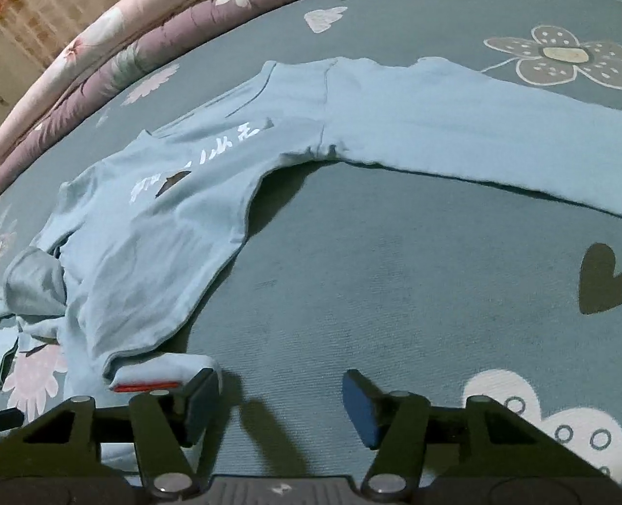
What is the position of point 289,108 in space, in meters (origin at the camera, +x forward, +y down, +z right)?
(0.330, -0.140, -0.019)

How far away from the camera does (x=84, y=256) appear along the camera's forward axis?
33.0 centimetres

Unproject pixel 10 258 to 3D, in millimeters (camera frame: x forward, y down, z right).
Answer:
(472, -8, -519)

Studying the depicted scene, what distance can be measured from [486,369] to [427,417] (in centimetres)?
7.5

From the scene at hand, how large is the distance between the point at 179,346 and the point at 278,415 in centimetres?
8.1

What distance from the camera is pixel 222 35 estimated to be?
0.696 m

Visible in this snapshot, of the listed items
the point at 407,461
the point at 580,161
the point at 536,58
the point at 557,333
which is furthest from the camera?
the point at 536,58

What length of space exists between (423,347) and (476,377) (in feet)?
0.095

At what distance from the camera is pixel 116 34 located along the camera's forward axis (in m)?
0.688

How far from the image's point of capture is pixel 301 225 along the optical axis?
229 mm

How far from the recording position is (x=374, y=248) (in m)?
0.198

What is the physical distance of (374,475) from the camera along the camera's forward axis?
58 millimetres

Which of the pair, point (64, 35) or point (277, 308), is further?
point (64, 35)

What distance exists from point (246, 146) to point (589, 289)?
0.260 metres

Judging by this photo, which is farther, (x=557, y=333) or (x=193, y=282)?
(x=193, y=282)

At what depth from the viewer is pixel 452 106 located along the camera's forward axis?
0.249 meters

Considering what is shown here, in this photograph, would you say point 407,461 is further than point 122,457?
No

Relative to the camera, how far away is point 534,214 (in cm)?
17.1

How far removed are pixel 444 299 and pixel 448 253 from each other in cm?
2.7

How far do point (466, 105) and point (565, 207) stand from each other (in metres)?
0.118

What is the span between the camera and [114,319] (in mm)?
202

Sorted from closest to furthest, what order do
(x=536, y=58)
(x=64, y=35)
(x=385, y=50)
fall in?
(x=536, y=58) → (x=385, y=50) → (x=64, y=35)

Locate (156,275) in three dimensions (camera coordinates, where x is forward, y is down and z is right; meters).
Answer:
(0.229, 0.014, -0.104)
